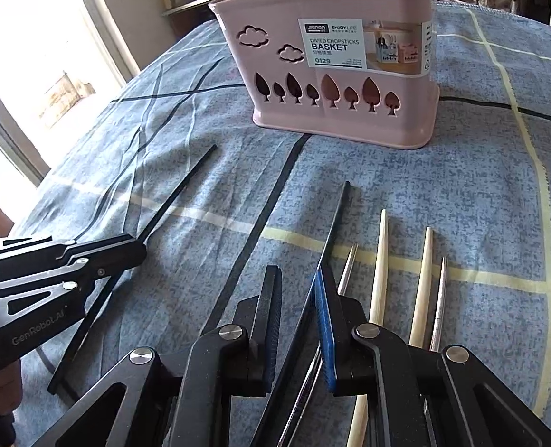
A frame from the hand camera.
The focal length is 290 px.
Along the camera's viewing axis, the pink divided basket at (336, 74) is 16.2 cm out.
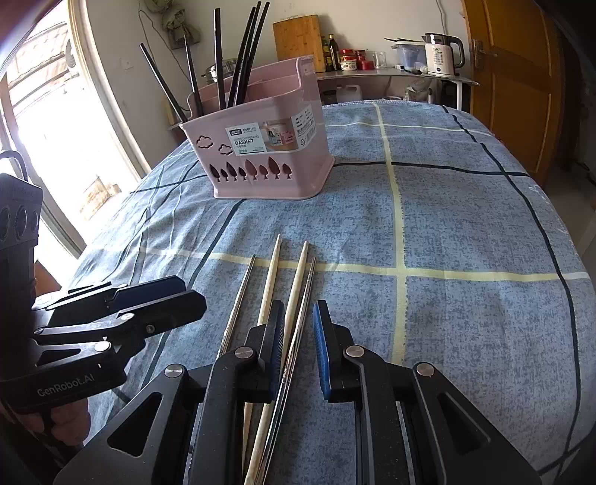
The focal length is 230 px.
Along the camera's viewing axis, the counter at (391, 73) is 80.8 cm out.
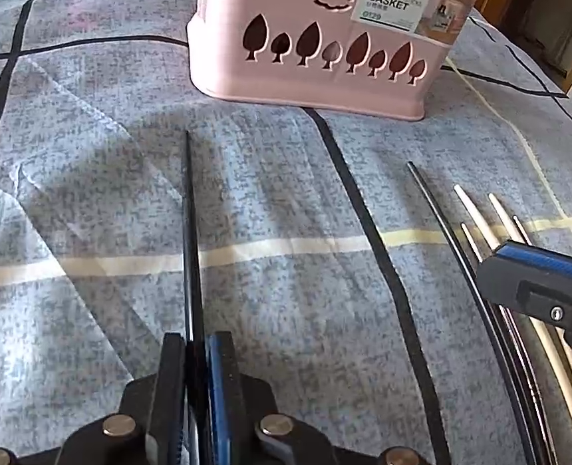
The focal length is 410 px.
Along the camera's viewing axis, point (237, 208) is 16.1 cm out.
